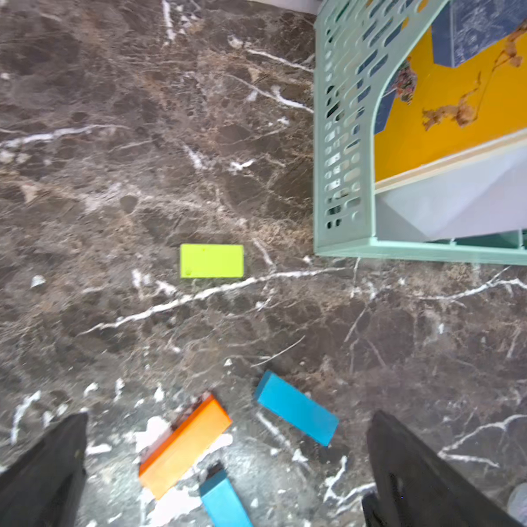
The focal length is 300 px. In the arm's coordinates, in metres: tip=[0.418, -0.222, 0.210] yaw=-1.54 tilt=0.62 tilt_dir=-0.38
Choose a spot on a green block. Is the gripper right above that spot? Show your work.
Green block: at (211, 261)
Where the gripper would land: (171, 339)
Offset right in the image ≈ 0.035 m
Offset up in the image ≈ 0.070 m
Image right, in the arm's axes = (cos(yaw), sin(yaw)) = (cos(-1.54), sin(-1.54)) = (0.031, -1.000)
Image up, in the arm's axes = (-sin(yaw), cos(yaw)) = (1.000, 0.031)
Move = offset right × image right + offset up × image up = 0.035 × (0.031, -1.000) + 0.070 × (1.000, 0.031) = (0.071, -0.033) m
Target = tip + move = (0.418, -0.222) + (0.071, -0.033) = (0.489, -0.255) m
Distance to move = √(0.071² + (-0.033)²) = 0.078 m
Lined up (within 0.02 m)? 0.078 ≥ 0.02, so no
